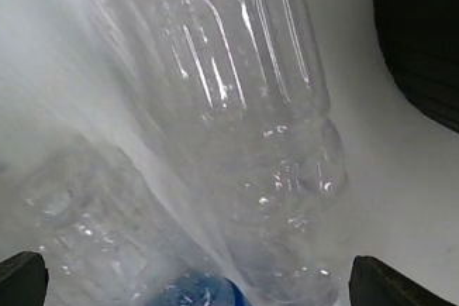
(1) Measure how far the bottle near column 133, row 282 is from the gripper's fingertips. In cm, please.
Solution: approx. 14.0 cm
